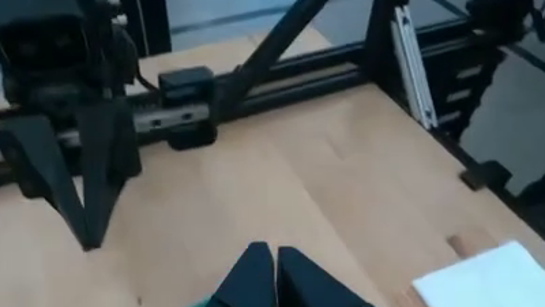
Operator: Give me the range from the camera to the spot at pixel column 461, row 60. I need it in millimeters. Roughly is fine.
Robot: 677
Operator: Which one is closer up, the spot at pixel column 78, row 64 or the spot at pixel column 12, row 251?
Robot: spot at pixel column 78, row 64
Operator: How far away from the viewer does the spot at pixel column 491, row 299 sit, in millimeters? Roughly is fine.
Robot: 385
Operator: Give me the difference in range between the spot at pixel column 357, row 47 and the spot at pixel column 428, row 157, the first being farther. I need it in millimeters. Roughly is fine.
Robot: 114
